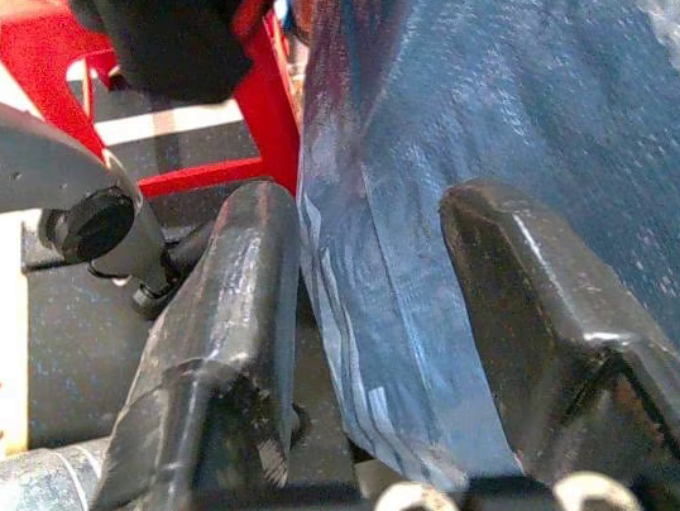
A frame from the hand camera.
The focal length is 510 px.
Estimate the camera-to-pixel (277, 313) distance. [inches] 2.6 in
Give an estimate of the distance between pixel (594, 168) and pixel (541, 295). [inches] 4.3 in
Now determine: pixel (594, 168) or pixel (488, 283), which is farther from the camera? pixel (594, 168)
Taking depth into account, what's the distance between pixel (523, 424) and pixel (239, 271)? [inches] 1.8 in
